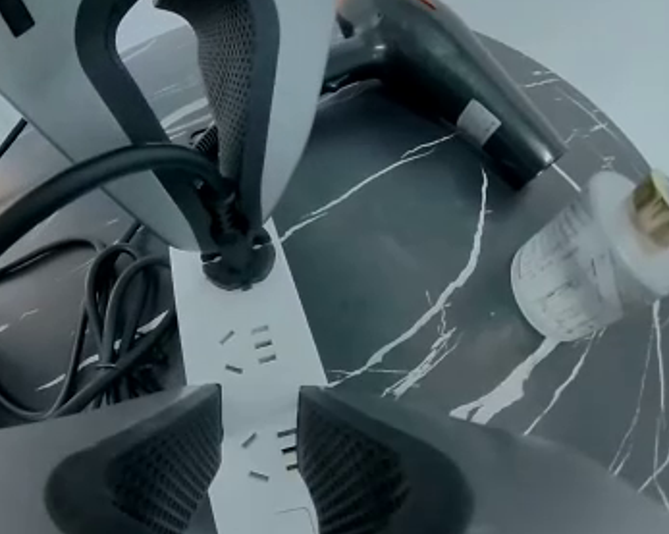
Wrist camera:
the spot at pixel column 243, row 268 camera depth - 12 cm.
direct distance the spot at pixel column 519, row 182–the spot at pixel column 240, row 0 - 22 cm.
est. distance the white power strip at column 261, row 390 to the spot at pixel column 209, row 336 - 3 cm.
